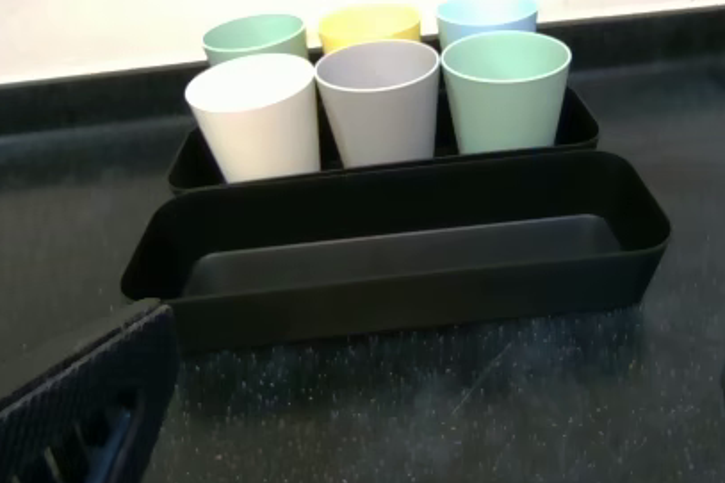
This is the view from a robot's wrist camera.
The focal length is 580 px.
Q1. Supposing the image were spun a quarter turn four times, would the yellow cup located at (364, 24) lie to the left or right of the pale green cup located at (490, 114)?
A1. Left.

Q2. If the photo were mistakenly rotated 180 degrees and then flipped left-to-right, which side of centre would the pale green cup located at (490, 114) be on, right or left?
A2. Right.

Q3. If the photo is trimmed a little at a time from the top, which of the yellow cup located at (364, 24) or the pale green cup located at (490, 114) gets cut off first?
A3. The yellow cup.

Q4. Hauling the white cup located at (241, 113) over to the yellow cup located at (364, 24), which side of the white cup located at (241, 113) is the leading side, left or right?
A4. Right.

